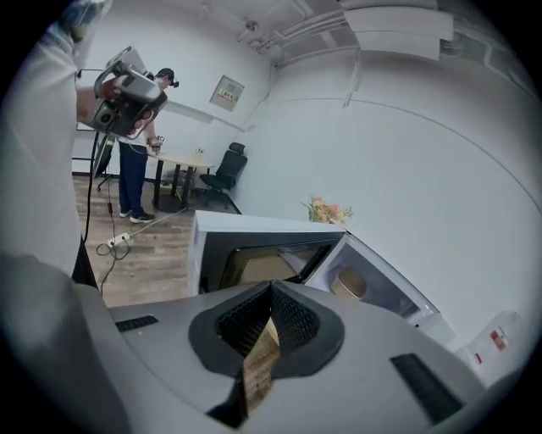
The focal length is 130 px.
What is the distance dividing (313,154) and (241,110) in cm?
175.3

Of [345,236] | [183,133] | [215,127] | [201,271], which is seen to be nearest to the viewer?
[201,271]

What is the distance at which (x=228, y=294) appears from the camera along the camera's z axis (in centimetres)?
7.8

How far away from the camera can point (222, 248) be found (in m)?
0.12

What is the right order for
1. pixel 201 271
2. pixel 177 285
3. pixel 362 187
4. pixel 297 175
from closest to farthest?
pixel 201 271
pixel 177 285
pixel 362 187
pixel 297 175

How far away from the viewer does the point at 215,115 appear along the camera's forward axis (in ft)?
5.75

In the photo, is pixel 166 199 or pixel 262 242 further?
pixel 166 199

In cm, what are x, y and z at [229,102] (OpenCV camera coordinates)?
(-73.3, -197.8, 173.0)

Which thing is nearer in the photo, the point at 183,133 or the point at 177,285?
the point at 177,285

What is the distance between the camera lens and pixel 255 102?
1.96 metres

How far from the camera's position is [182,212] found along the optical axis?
153.5 centimetres

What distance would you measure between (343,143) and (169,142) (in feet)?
8.04

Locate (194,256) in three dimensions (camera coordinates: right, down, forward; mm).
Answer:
(-81, 42, 119)

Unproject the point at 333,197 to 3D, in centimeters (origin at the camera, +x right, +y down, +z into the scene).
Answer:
(56.3, -17.7, 111.4)

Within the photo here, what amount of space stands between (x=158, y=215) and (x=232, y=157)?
151.3cm

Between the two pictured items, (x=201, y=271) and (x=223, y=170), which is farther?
(x=223, y=170)

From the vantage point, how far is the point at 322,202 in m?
0.52

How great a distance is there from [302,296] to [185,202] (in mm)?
1980

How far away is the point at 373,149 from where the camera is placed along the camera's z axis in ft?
2.83

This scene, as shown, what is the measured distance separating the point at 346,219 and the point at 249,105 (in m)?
2.63

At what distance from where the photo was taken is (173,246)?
105.2 centimetres

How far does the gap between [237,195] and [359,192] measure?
1.90 m

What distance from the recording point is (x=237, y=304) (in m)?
0.07
